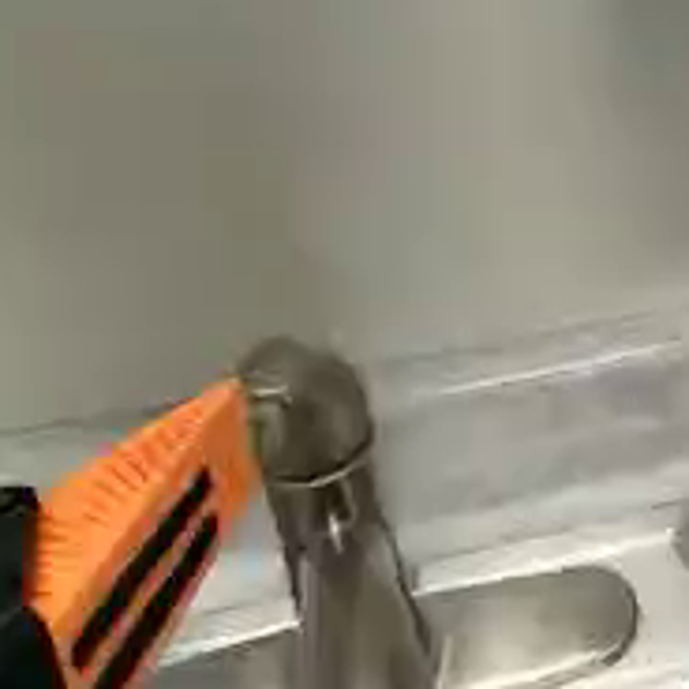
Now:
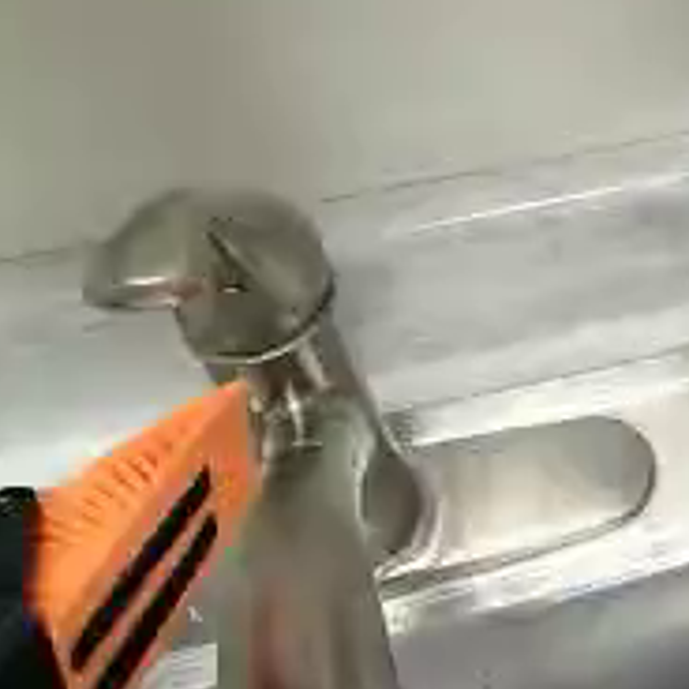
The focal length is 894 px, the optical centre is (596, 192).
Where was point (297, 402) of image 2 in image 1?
[337, 526]
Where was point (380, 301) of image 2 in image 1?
[403, 457]
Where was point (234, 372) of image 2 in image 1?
[289, 496]
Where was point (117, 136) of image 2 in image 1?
[191, 312]
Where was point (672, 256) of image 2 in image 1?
[650, 420]
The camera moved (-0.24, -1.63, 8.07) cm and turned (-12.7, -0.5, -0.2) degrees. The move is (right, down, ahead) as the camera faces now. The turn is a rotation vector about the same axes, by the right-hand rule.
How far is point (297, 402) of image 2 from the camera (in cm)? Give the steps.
Same point in image 1: (337, 526)
Lens distortion: small
With the camera's turn undone = (337, 526) rotated by (12.7, 0.5, 0.2) degrees = (359, 313)
Parallax in y = 313 - 402 = -89 px
Pixels from centre = 313 - 192 = 121 px
Depth = (focal length × move down - pixels from centre × move ahead) / parallax = (894 × (-1.63) - 121 × 8.07) / (-89) = (-1457.22 - 976.47) / (-89) = -2433.69 / (-89) = 27.3 cm
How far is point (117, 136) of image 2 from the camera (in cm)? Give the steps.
Same point in image 1: (191, 312)
Lens distortion: small
With the camera's turn undone = (191, 312) rotated by (12.7, 0.5, 0.2) degrees = (202, 111)
Parallax in x = 202 - 117 = 85 px
Pixels from centre = 202 - 596 = -394 px
Depth = (focal length × move right - pixels from centre × move ahead) / parallax = (894 × (-0.24) - (-394) × 8.07) / 85 = (-214.56 - (-3179.58)) / 85 = 2965.02 / 85 = 34.9 cm
